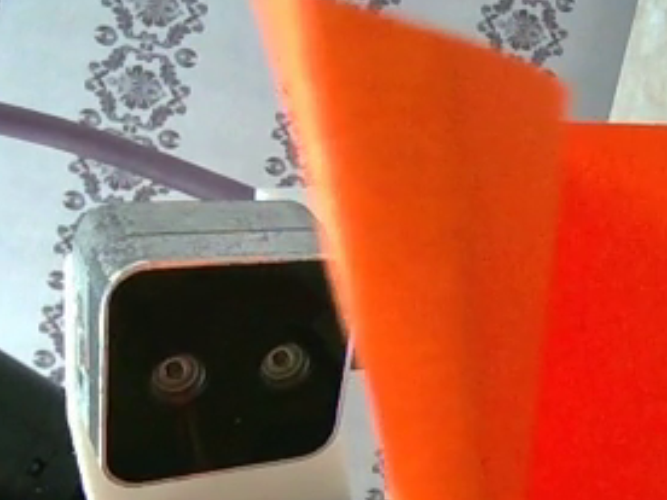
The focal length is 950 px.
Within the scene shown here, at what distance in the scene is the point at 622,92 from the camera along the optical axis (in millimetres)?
696

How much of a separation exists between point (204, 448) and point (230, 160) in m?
0.583

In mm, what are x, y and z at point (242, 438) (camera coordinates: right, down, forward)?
(-17, 35, 177)

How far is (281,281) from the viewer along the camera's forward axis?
0.531 feet

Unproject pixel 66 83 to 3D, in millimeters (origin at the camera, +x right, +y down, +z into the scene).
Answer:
(-186, -115, 735)

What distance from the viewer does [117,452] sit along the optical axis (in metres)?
0.166

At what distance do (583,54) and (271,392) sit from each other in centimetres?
65.0

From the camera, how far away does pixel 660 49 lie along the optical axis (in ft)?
2.100

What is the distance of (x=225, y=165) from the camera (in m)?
0.746

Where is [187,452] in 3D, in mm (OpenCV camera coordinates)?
(-26, 37, 174)

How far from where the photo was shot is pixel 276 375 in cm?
17.2

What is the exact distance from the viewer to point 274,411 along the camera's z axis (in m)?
0.176

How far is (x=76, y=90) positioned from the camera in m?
0.735

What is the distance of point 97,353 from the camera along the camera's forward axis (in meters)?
0.153
